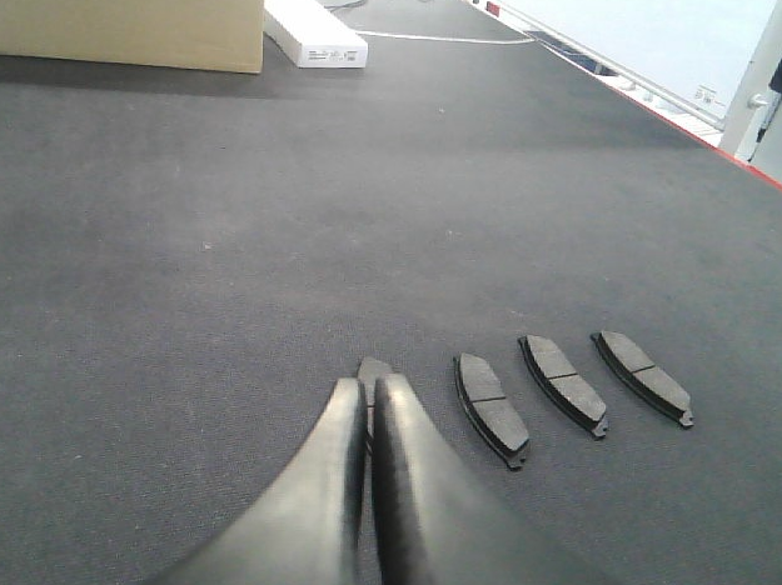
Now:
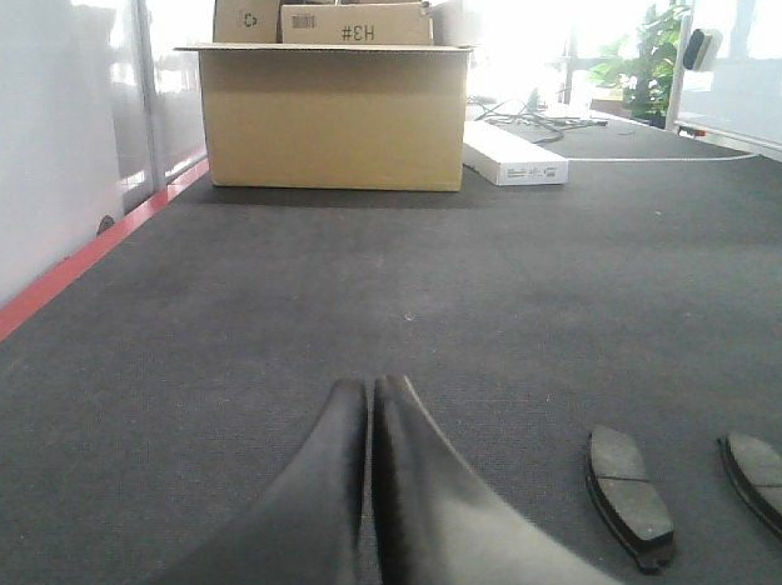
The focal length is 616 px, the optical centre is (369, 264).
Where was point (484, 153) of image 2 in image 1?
[286, 27]
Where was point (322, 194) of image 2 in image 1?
[106, 71]
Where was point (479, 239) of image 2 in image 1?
[278, 141]
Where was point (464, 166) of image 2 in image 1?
[265, 42]
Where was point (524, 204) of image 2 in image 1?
[323, 95]
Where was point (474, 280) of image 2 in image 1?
[271, 196]
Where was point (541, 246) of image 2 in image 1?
[335, 152]
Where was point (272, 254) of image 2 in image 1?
[52, 160]
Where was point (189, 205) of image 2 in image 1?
out of view
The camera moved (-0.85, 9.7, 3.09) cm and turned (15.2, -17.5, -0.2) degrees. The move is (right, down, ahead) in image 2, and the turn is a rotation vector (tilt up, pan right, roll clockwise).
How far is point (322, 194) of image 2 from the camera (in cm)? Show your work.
In image 1: (106, 71)
Lens distortion: small
Corrected for the turn = (106, 71) rotated by (-15.2, 17.5, 0.2) degrees = (316, 249)
Shift in y = 249 - 194 = 55 px
Pixels from centre = 249 - 264 = -15 px
Depth = (focal length * move down - pixels from centre * move ahead) / shift = (616 * 9.7 - (-15) * 3.09) / 55 = (5975.2 - (-46.35)) / 55 = 6021.55 / 55 = 109.5 cm
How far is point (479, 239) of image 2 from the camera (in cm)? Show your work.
In image 1: (278, 141)
Lens distortion: small
Corrected for the turn = (278, 141) rotated by (-15.2, 17.5, 0.2) degrees = (469, 307)
Shift in y = 307 - 239 = 68 px
Pixels from centre = 307 - 264 = 43 px
Depth = (focal length * move down - pixels from centre * move ahead) / shift = (616 * 9.7 - 43 * 3.09) / 68 = (5975.2 - 132.87) / 68 = 5842.33 / 68 = 85.9 cm
